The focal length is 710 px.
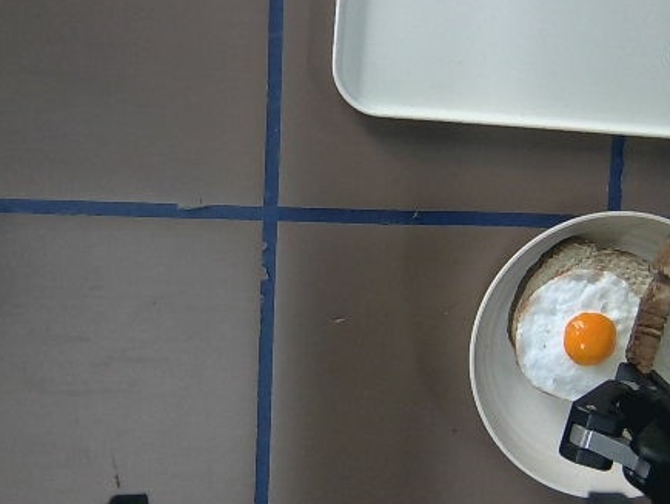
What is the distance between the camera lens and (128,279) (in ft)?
1.609

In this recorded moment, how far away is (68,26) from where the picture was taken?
47.3 centimetres

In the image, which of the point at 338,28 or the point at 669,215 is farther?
the point at 669,215

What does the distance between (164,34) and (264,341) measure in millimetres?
221

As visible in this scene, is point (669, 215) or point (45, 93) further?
point (669, 215)

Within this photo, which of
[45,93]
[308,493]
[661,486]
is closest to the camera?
[661,486]

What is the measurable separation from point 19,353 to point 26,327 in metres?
0.019

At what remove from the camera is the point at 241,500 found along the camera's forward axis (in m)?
0.510

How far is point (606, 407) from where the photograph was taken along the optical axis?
1.208ft

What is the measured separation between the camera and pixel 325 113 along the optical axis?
1.609ft

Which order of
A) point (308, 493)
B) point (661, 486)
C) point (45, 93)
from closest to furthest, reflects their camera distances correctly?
point (661, 486) → point (45, 93) → point (308, 493)

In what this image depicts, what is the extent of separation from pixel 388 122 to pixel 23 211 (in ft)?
0.846

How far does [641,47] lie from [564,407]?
257 millimetres

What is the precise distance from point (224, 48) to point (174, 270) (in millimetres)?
155

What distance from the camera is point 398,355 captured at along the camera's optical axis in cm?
50.9

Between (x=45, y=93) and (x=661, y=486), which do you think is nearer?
(x=661, y=486)

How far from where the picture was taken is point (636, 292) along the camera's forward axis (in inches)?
19.39

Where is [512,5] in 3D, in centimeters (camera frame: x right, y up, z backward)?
(12.0, 16.8, -49.2)

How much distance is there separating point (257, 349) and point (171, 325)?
6.2cm

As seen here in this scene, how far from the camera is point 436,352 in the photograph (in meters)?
0.511

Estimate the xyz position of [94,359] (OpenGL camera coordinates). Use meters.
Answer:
(-0.168, -0.076, -0.494)

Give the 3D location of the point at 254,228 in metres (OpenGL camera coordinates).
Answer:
(-0.056, 0.016, -0.494)

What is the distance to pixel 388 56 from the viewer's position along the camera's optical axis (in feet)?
1.602
